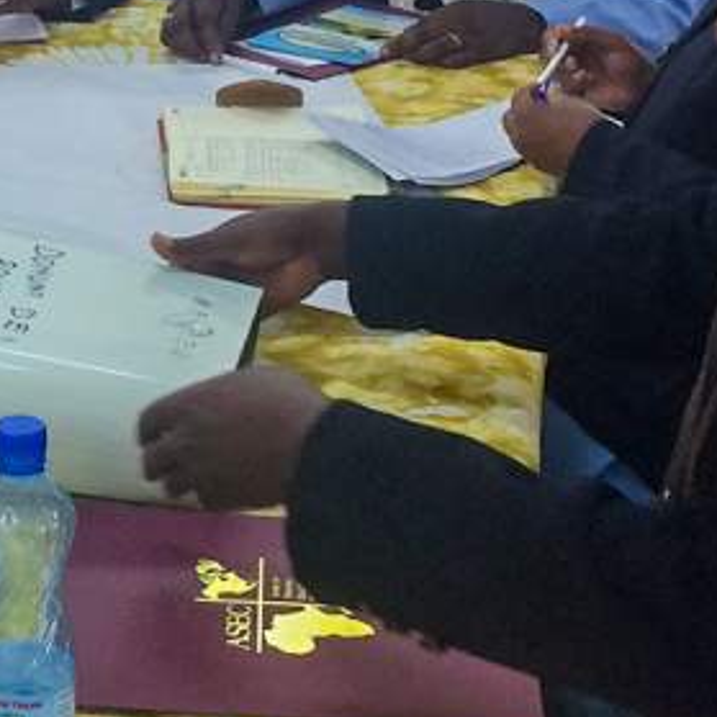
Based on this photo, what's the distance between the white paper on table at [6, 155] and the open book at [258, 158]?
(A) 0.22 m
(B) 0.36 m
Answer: A
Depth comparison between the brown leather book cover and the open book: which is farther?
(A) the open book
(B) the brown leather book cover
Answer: A
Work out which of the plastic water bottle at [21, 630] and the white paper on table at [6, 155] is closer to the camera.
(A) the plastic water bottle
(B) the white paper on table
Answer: A
